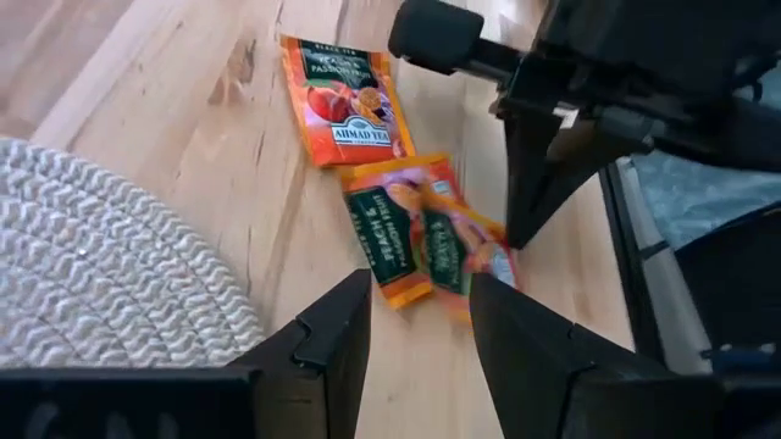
how much further does the gripper need to advance to be level with the orange tea sachet at (339, 83)
(Unit: cm) Roughly is fine. Digits only.
12
aligned with the orange tea sachet at (339, 83) within 3 centimeters?
no
